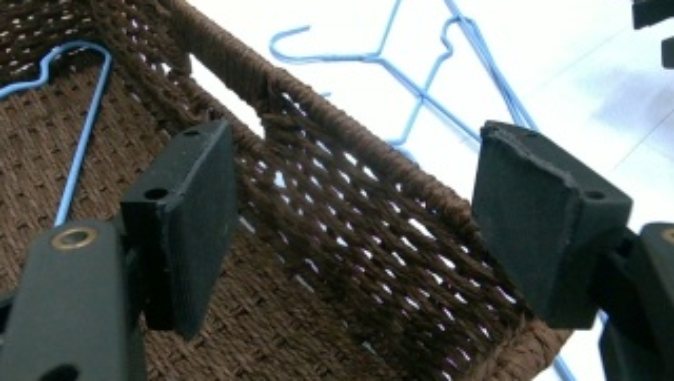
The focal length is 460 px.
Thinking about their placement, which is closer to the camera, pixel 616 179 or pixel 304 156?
pixel 304 156

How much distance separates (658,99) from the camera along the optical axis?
1.375 feet

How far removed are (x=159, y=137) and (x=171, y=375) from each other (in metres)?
0.170

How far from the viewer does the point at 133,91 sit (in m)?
0.348

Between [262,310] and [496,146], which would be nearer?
[496,146]

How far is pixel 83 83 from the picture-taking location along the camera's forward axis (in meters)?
0.346

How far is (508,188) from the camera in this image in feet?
0.328

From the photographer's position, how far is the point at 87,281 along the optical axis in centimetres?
6.4

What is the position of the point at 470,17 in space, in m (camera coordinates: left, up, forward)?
(-0.140, 0.181, 0.484)

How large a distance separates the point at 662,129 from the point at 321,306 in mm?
338

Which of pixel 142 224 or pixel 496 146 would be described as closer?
pixel 142 224

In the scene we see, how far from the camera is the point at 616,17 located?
51.6 cm

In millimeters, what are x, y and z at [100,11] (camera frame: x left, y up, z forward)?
(174, 131, 330)

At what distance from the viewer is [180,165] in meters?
0.087

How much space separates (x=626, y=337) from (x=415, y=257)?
0.349ft

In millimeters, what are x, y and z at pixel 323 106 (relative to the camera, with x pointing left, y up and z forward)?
(6, 34, 187)

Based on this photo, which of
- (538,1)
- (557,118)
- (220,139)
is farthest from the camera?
(538,1)

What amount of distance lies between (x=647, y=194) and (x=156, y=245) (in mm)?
367

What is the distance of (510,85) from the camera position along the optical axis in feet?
1.354

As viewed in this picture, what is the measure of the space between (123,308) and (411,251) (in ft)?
0.439

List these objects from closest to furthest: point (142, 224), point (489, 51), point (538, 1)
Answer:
point (142, 224)
point (489, 51)
point (538, 1)

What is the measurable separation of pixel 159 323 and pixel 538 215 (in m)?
0.075

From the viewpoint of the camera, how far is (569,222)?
80 millimetres
